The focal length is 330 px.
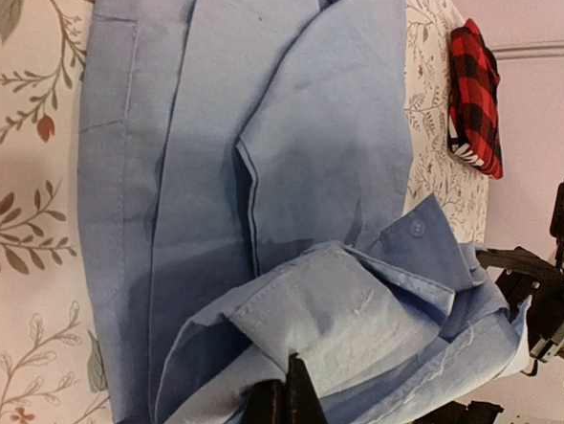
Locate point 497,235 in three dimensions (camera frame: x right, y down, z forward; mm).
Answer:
(485, 56, 624)

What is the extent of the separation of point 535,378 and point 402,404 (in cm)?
78.8

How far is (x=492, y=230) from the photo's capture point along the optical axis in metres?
0.629

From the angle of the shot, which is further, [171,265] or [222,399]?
[171,265]

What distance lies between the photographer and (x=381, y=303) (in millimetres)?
118

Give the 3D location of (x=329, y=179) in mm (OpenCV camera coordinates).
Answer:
(31, -21, 208)

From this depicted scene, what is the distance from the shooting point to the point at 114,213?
4.96 inches

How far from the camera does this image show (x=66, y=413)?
0.382ft

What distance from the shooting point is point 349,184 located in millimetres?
226

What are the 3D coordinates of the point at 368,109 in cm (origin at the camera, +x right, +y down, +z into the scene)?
(6.5, -7.7, 23.2)

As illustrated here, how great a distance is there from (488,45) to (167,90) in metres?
0.765

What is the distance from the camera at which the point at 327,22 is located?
7.14 inches

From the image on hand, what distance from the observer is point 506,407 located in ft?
1.958

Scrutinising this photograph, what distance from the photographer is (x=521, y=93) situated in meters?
0.569

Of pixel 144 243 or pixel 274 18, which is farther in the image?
pixel 274 18

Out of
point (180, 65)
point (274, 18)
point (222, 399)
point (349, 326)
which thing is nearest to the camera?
point (222, 399)

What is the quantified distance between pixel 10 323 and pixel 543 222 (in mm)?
816

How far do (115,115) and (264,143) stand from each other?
0.248 ft

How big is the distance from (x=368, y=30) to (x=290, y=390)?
0.757ft

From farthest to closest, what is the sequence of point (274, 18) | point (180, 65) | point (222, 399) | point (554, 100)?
1. point (554, 100)
2. point (274, 18)
3. point (180, 65)
4. point (222, 399)

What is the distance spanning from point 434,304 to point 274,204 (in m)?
0.096

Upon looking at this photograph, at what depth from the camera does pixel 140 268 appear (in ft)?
0.444

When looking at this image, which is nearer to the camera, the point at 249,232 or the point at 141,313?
the point at 141,313
